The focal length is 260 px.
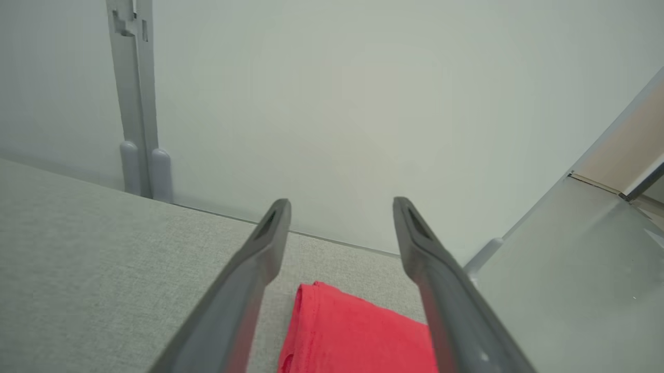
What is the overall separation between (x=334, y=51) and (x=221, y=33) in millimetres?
201

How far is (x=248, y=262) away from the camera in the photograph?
0.252 feet

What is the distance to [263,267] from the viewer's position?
8.1 centimetres

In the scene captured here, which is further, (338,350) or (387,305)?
(387,305)

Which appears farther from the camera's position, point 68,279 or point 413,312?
point 413,312

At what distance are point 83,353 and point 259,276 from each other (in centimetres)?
20.4

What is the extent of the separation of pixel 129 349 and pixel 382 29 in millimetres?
539

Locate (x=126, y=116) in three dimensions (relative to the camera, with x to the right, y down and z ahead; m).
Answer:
(-0.433, -0.144, 0.526)

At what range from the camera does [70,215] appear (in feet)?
0.83

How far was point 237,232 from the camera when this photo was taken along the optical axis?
314 mm

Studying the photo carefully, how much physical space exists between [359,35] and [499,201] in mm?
574

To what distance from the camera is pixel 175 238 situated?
275mm

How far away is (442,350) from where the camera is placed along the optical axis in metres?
0.06

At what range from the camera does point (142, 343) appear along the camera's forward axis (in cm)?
18.9

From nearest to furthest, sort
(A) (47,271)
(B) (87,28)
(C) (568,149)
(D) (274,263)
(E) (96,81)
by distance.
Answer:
(D) (274,263)
(A) (47,271)
(B) (87,28)
(E) (96,81)
(C) (568,149)

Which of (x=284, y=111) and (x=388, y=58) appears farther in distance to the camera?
(x=284, y=111)

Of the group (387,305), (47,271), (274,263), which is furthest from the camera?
(387,305)

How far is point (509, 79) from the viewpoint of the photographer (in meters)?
0.51

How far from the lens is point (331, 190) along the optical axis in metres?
0.66

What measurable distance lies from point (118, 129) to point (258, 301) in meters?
0.66

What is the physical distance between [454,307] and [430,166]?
60.7 cm

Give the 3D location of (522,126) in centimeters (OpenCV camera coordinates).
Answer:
(43.4, -13.5, 57.9)

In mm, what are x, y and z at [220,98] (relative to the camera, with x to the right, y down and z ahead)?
(-224, -174, 510)
